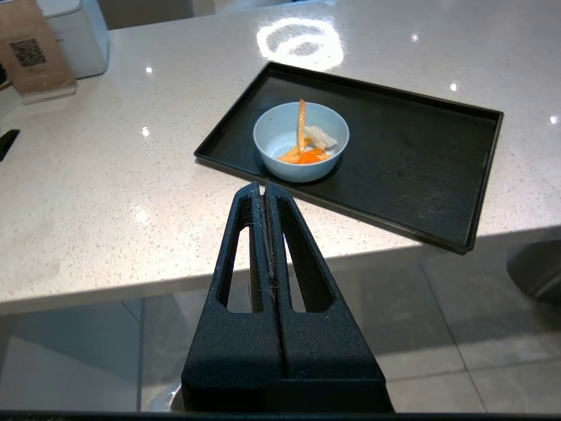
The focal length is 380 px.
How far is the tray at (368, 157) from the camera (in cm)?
50.2
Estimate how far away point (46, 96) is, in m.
0.68
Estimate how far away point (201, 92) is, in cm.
64.4
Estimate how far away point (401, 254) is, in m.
0.44
